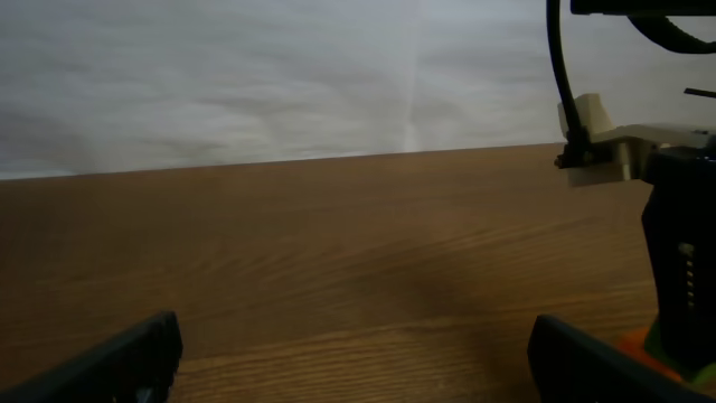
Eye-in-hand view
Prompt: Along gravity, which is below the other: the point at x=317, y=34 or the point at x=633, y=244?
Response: point at x=633, y=244

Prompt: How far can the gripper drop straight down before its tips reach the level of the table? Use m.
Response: 0.177

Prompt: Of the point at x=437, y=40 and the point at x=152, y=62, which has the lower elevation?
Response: point at x=152, y=62

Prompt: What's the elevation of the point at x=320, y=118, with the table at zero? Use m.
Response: 0.072

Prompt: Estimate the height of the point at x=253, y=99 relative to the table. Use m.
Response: 0.109

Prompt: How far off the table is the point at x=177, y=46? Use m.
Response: 0.189

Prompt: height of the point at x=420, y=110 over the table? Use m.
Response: 0.080

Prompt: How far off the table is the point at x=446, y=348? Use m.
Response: 0.000

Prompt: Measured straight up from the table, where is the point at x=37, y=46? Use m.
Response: 0.191

